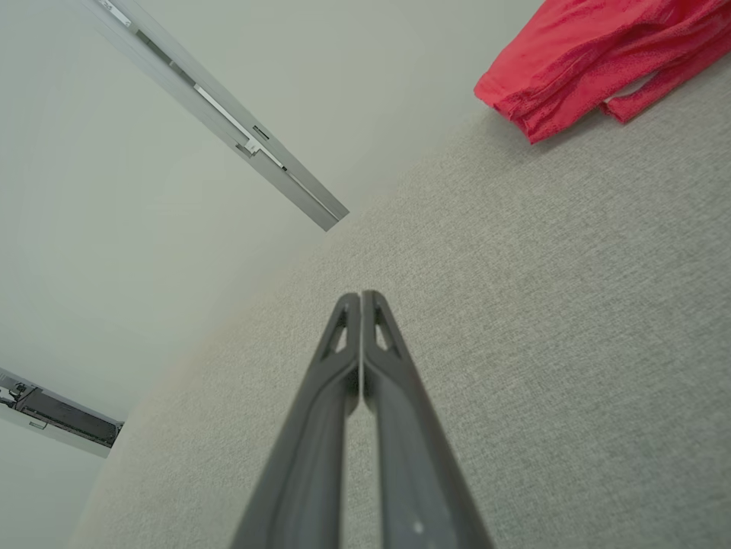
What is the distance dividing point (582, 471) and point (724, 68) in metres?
0.236

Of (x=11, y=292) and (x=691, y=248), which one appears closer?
(x=691, y=248)

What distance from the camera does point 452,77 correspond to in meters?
0.689

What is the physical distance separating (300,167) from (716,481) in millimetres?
750

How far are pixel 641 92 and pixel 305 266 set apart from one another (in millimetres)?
343

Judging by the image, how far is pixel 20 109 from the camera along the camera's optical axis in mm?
657

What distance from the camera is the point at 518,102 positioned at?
257 millimetres

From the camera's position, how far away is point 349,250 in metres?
0.393

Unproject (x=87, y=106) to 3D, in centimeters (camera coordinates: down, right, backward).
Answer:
(-31.7, -52.4, -66.8)

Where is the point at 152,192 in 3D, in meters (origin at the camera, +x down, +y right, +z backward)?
(-0.174, -0.453, -0.775)

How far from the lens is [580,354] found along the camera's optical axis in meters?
0.177

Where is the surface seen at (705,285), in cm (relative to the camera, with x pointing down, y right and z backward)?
(0.5, 14.1, -15.9)

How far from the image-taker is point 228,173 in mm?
765

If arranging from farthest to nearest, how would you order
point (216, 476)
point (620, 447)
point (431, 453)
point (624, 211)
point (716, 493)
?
point (216, 476)
point (624, 211)
point (620, 447)
point (716, 493)
point (431, 453)

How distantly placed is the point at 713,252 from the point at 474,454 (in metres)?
0.138

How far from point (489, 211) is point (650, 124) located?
0.104m

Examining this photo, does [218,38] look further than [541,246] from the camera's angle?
Yes

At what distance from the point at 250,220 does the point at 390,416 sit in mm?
819

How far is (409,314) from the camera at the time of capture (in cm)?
26.6

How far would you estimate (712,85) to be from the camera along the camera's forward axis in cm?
21.1

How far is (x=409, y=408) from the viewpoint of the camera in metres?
0.069

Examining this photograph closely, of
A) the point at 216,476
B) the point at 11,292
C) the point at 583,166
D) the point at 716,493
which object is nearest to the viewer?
the point at 716,493
